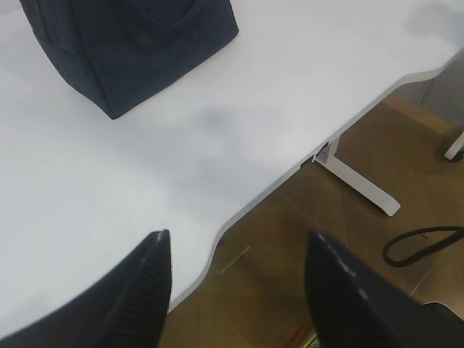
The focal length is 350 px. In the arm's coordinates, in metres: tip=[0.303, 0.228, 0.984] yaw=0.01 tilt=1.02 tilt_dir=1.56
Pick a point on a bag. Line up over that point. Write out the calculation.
Bag: pixel (119, 51)
Spot straight below the gripper: (230, 347)
Error right in the picture ≈ -0.106 m
Error up in the picture ≈ 0.230 m
Picture right, in the arm's axes = (cos(yaw), sin(yaw)) = (cos(0.01), sin(0.01)) = (1.000, 0.010)
Picture up, in the arm's axes = (-sin(yaw), cos(yaw)) = (-0.010, 1.000)
Move = error right × picture right + error up × picture up = -0.106 × (1.000, 0.010) + 0.230 × (-0.010, 1.000) = (-0.108, 0.229) m
New position = tip + move = (0.303, 0.228) + (-0.108, 0.229) = (0.195, 0.457) m
Length of the move = √((-0.108)² + 0.229²) = 0.253 m
Lined up before moving (within 0.02 m)? 0.253 ≥ 0.02, so no
